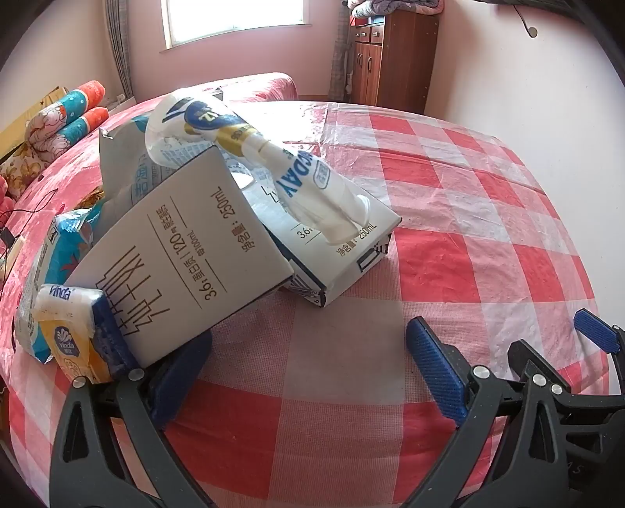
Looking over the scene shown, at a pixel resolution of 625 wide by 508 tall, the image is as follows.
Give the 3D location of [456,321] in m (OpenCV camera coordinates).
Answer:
(0.084, 0.038, 0.114)

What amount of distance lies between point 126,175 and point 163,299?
90 millimetres

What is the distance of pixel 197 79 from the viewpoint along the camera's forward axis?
1.751 m

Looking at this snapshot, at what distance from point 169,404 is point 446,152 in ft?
1.047

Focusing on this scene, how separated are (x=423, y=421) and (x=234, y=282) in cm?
10.6

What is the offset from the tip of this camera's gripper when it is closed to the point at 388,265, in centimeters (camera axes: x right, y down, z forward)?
(4.8, -2.9, 0.7)

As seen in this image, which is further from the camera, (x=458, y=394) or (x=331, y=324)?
(x=331, y=324)

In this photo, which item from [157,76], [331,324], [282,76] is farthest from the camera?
[157,76]

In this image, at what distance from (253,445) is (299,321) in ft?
0.222

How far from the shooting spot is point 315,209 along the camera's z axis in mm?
81

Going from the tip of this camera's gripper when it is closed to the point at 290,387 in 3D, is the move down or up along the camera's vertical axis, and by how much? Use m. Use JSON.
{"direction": "down", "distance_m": 0.026}

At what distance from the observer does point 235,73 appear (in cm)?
177.3

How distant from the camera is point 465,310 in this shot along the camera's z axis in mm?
117

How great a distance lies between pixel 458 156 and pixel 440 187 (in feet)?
0.297

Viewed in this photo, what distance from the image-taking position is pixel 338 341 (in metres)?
0.112

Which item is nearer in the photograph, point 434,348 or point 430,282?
point 434,348

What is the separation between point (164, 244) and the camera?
0.232 feet

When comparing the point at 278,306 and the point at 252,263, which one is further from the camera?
the point at 278,306

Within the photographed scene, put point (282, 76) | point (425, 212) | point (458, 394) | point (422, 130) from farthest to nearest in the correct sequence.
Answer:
1. point (282, 76)
2. point (422, 130)
3. point (425, 212)
4. point (458, 394)

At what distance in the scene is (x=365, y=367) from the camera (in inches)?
4.06

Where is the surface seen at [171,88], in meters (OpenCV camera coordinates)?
(-1.457, -1.771, 1.761)

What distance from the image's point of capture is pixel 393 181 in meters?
0.189

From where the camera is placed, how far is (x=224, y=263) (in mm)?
75

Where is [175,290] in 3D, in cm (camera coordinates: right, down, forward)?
(-4.5, 1.2, 7.2)

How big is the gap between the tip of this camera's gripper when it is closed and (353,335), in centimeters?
2.9

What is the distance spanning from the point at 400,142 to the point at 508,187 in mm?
141

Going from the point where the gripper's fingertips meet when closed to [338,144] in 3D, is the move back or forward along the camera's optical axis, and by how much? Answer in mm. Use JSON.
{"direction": "forward", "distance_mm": 96}
